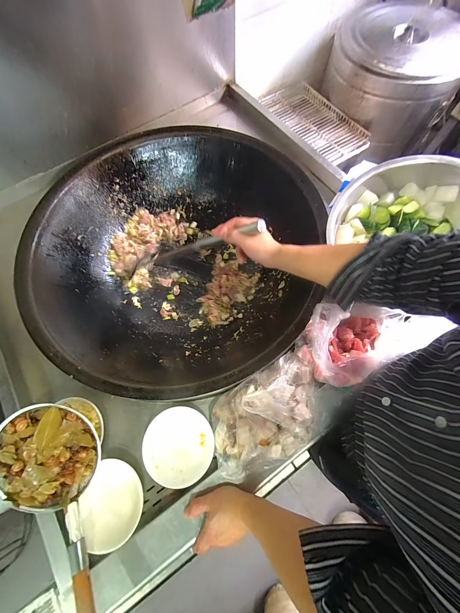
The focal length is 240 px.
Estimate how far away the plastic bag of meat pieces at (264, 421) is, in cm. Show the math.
Opposite edges: (215, 453), (318, 385)
True size ≈ 24.7 cm
Apparent size = sqrt((318 - 215)^2 + (453 - 385)^2) = 123 px
Distance = focal length * true size / apparent size = 240 * 24.7 / 123 = 48.2 cm
